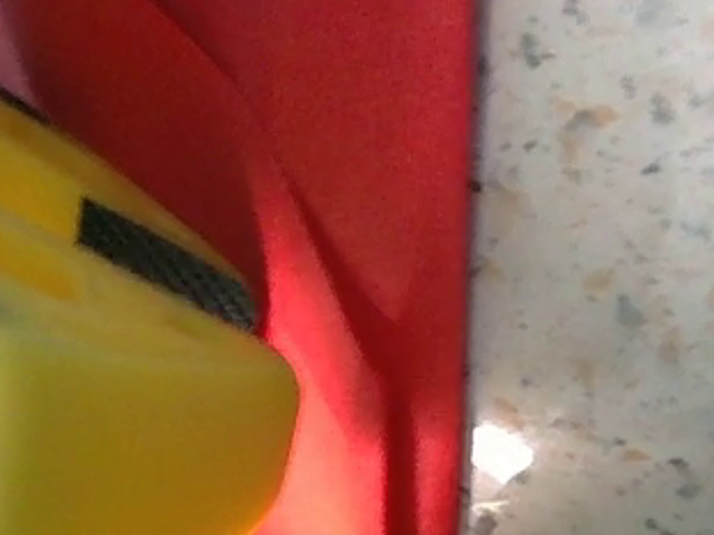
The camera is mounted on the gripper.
point (171,122) z-depth (inches) = 4.0
further back: point (650,269) or point (311,285) = point (311,285)
point (570,150)-to-point (145,95) depth gap (inches) = 1.2
depth of point (260,442) (inches) = 2.9
viewer distance to point (292,53) (inches) = 3.5
